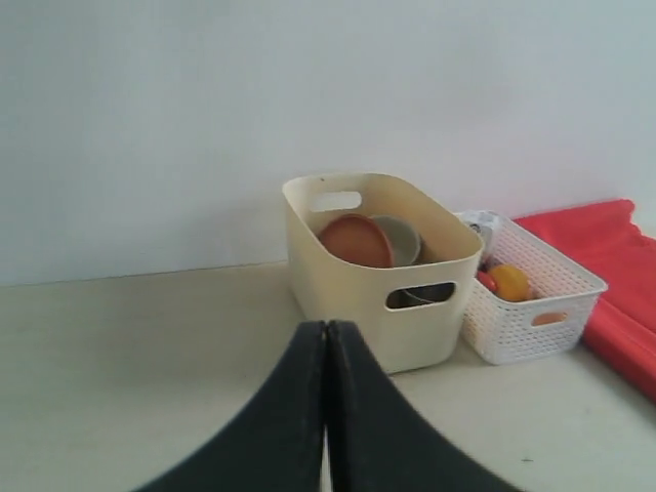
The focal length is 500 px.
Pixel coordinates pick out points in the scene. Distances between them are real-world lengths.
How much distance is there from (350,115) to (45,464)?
0.51 meters

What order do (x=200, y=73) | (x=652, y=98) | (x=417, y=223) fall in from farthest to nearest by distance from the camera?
(x=652, y=98)
(x=417, y=223)
(x=200, y=73)

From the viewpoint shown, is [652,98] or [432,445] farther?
[652,98]

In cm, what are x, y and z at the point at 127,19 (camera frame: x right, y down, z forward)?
(-21.6, -22.1, 55.4)

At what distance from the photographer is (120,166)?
62.4 centimetres

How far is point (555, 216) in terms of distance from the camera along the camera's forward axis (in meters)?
0.83

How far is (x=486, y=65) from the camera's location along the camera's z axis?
2.298ft

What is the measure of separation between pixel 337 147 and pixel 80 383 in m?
0.42

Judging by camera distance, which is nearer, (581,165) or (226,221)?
(226,221)

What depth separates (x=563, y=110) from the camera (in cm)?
77.2

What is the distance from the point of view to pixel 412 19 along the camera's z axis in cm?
64.2

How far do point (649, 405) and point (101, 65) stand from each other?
0.69 m

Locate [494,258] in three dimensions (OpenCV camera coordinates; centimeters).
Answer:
(24.2, 5.1, 72.6)

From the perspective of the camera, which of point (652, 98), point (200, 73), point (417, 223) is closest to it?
point (200, 73)

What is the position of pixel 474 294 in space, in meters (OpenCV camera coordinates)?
(0.167, 0.081, 0.572)

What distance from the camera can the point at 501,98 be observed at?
2.404 feet

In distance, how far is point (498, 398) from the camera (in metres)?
0.52

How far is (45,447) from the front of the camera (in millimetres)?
440

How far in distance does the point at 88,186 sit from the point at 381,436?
0.63 metres

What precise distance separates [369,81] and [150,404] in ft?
1.51

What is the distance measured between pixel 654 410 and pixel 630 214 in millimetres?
448

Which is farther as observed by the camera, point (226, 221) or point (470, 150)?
point (470, 150)

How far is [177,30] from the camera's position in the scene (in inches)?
22.54
